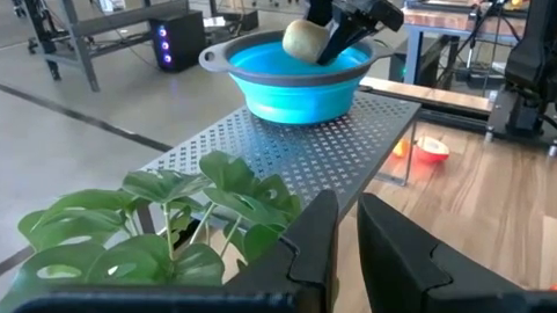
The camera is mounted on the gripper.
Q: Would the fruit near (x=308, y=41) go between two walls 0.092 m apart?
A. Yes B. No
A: A. Yes
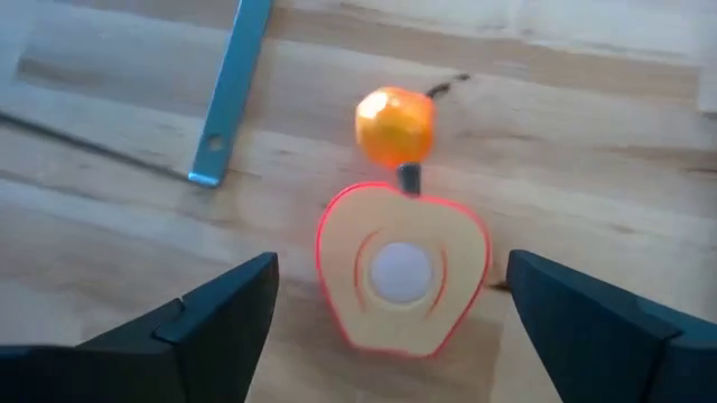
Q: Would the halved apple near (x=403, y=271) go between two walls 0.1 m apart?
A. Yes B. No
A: A. Yes
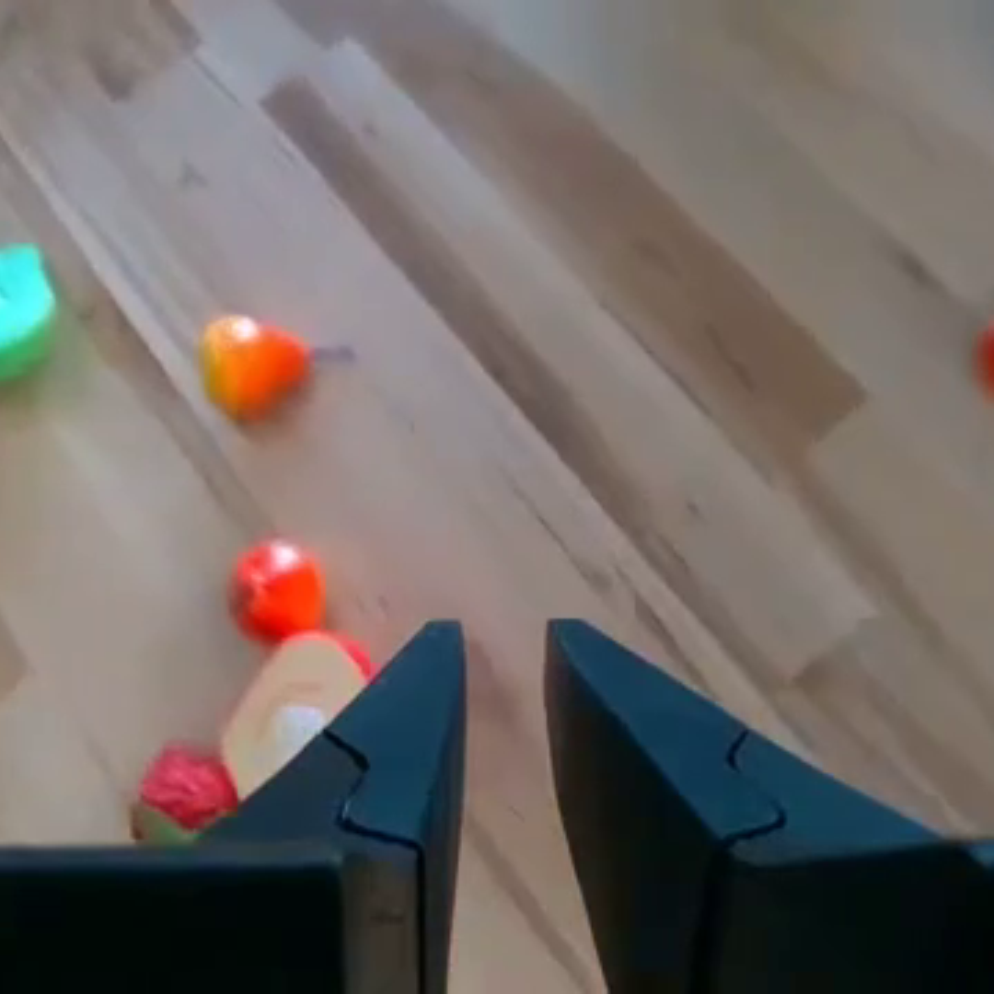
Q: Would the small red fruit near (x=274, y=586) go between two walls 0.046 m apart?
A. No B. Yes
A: B. Yes
